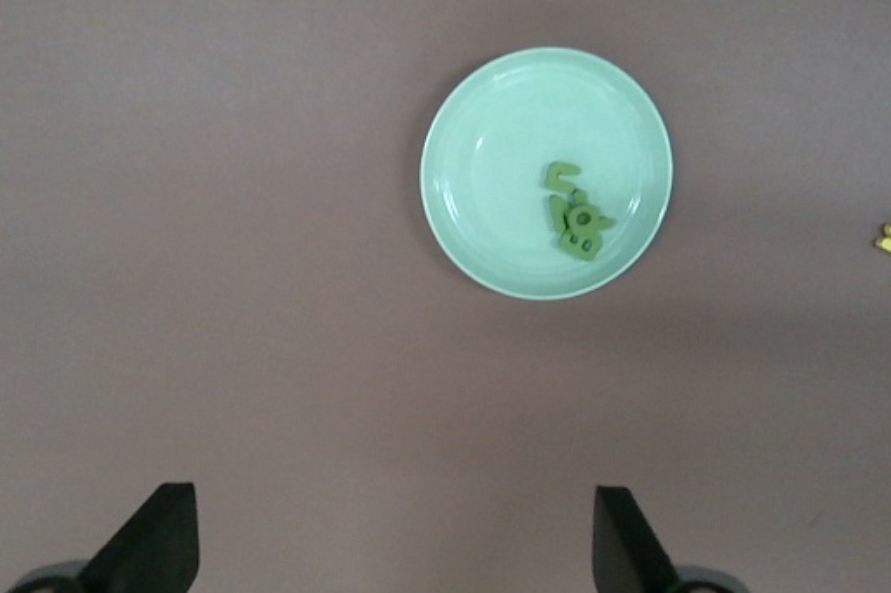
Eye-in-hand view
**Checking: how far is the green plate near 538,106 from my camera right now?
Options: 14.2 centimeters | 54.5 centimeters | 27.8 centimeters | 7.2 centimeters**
54.5 centimeters

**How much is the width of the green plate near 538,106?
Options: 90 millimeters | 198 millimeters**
198 millimeters

